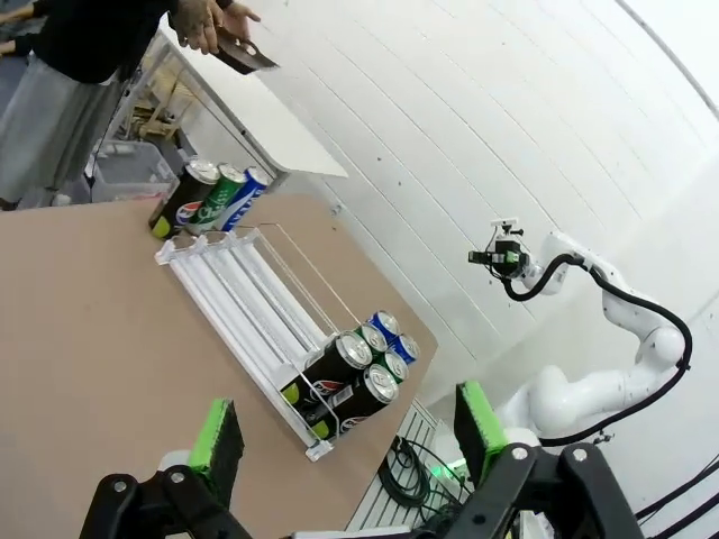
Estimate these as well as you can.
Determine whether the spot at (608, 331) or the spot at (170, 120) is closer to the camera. The spot at (608, 331) is closest.
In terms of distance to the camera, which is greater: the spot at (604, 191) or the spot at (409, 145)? The spot at (409, 145) is the more distant one.
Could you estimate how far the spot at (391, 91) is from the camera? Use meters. 2.08 m, roughly.
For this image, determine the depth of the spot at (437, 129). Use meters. Somewhere near 2.03 m.
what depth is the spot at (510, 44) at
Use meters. The depth is 1.82 m.
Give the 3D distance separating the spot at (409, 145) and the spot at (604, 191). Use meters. My estimate is 1.06 m.
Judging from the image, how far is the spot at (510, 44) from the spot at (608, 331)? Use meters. approx 1.60 m
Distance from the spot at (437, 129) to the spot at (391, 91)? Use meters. Close to 0.34 m.
